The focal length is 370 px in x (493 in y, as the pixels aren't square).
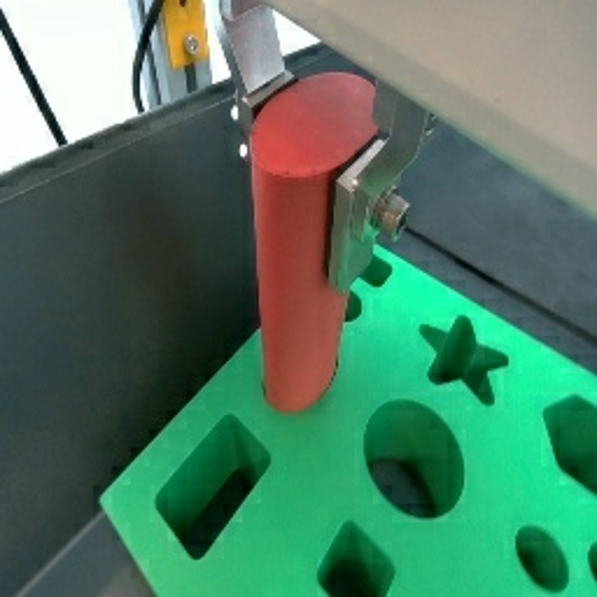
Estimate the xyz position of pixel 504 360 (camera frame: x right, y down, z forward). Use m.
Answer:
(0.139, 0.030, 0.235)

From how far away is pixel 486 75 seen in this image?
0.067 metres

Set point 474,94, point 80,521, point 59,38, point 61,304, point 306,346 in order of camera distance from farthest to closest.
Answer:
1. point 59,38
2. point 80,521
3. point 61,304
4. point 306,346
5. point 474,94

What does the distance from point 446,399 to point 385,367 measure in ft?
0.123

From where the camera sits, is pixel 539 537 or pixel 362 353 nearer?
pixel 539 537

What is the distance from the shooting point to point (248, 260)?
0.895 ft

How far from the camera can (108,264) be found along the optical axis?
7.92 inches

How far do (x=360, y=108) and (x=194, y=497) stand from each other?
0.179 meters

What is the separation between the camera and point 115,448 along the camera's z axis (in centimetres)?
22.3

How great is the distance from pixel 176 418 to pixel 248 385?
0.141 ft

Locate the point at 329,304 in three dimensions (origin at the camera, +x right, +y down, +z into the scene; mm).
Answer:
(16, 2, 156)

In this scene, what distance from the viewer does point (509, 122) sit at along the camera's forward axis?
0.068m

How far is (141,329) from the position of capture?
222 millimetres

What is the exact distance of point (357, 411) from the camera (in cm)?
20.8

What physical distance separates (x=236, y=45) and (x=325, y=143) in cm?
3.9

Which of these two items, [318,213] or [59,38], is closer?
[318,213]

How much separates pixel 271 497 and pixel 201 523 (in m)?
0.064

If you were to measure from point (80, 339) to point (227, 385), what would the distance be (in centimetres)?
8.3

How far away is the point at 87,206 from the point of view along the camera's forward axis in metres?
0.189

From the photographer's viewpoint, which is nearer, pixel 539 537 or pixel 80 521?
pixel 539 537

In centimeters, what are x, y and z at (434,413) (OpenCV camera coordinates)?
(8.3, 5.0, 20.9)

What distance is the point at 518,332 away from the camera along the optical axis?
245 mm

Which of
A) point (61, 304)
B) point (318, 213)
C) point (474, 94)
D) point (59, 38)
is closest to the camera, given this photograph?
point (474, 94)
